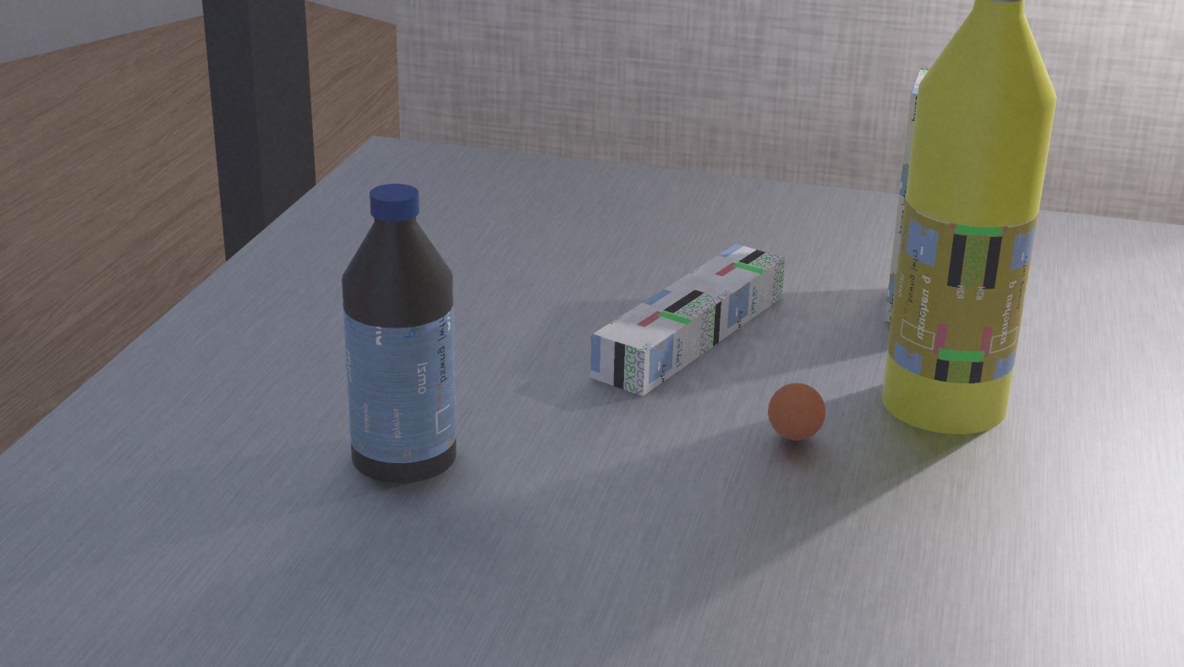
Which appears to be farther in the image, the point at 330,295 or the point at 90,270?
the point at 90,270

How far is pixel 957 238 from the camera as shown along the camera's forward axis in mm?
1025

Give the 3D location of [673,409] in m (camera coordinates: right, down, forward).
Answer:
(0.058, 0.054, 1.110)

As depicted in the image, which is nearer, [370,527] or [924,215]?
[370,527]

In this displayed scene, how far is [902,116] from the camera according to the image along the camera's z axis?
156.7 cm

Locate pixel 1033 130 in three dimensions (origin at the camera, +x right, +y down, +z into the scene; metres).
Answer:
(0.280, -0.128, 0.995)

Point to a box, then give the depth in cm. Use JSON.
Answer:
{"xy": [686, 319], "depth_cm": 115.6}

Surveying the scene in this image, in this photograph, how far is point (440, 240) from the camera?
1370 mm

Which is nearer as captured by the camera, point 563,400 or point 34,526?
point 34,526

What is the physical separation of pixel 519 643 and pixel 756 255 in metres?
0.491

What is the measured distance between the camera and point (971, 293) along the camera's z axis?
1.039 metres

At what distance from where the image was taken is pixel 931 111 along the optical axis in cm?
100.8

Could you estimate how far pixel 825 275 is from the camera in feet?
4.334

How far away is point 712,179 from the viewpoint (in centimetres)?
151.8

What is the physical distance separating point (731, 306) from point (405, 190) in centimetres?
33.4

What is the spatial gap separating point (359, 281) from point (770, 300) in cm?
41.2

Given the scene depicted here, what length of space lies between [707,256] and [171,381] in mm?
470

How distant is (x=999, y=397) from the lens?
1.086 meters
